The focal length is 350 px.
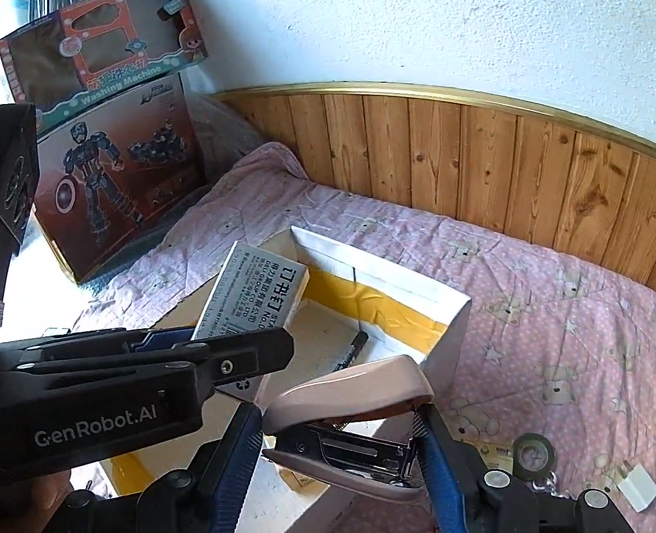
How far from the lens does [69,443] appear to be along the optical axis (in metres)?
0.056

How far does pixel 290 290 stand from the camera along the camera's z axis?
0.160 m

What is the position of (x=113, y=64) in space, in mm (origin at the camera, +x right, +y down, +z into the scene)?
(-471, -473, 588)

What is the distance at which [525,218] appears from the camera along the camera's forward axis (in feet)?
1.689

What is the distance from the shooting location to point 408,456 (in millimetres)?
96

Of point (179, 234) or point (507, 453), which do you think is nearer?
point (507, 453)

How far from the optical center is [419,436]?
9.6cm

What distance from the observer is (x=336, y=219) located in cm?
64.4

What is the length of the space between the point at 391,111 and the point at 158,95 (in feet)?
1.764

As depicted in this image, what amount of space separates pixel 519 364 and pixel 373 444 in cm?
32.7

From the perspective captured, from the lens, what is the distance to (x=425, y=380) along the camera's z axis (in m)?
0.103

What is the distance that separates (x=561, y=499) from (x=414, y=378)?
0.190 ft

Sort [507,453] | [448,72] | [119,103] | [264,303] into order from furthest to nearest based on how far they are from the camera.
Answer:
1. [119,103]
2. [448,72]
3. [507,453]
4. [264,303]

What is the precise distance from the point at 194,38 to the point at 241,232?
54.9 centimetres

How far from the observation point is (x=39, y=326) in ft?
1.787

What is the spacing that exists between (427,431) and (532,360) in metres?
0.336

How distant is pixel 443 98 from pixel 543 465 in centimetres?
51.6

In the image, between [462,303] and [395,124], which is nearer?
[462,303]

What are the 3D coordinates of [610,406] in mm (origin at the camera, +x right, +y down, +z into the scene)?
(318, 142, 278)

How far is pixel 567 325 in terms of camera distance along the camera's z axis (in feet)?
1.250

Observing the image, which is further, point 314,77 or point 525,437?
point 314,77

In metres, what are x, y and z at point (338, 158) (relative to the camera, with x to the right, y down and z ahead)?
(0.020, -0.222, 0.706)

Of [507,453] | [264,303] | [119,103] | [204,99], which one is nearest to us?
[264,303]
